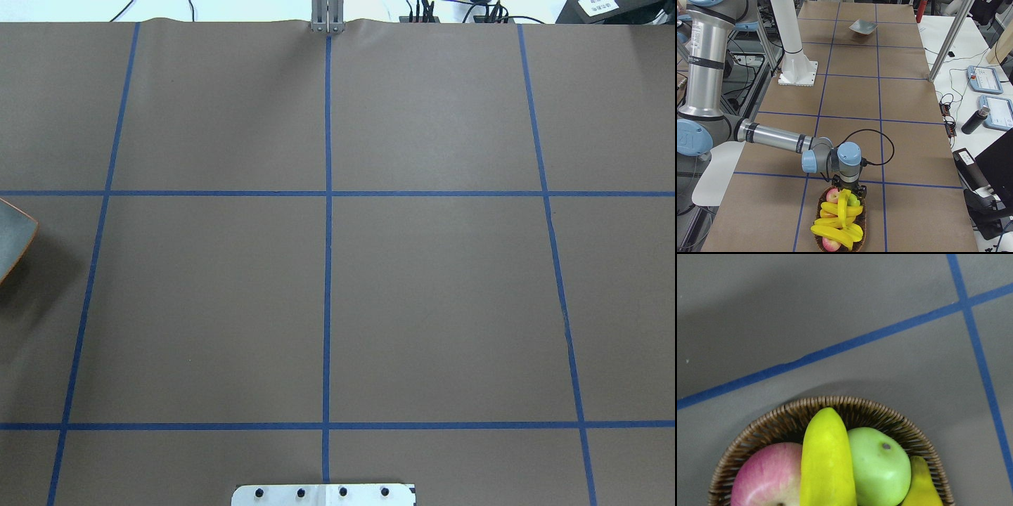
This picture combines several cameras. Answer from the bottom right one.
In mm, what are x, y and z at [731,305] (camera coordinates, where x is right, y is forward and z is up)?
(-113, 240, 73)

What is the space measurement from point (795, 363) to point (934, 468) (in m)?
0.176

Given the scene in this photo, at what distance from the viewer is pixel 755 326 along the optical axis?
24.4 cm

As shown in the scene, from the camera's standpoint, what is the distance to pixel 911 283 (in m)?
0.250

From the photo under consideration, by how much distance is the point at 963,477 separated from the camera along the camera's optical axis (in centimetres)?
28.7

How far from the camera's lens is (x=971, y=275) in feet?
0.831

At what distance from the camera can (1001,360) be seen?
0.269 m

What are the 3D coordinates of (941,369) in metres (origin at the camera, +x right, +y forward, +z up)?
(0.105, 0.265, 0.011)

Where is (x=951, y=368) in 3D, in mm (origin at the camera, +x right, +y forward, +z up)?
(117, 266, 11)

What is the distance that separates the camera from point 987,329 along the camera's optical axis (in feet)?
0.861

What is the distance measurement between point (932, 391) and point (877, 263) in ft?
0.486

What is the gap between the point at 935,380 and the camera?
0.876 feet

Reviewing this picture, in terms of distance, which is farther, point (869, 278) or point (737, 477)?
point (869, 278)

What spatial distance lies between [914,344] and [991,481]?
0.193m

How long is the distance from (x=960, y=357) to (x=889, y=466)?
0.145 metres

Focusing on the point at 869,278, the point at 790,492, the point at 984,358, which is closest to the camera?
the point at 790,492

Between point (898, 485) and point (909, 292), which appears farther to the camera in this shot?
point (909, 292)

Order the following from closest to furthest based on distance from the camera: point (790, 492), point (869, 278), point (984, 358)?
point (790, 492) < point (869, 278) < point (984, 358)

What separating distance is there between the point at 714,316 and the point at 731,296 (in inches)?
1.02

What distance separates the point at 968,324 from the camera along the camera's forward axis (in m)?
0.261

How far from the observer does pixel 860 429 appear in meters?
0.226

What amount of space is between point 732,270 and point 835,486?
0.218m

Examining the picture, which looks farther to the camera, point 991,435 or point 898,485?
point 991,435
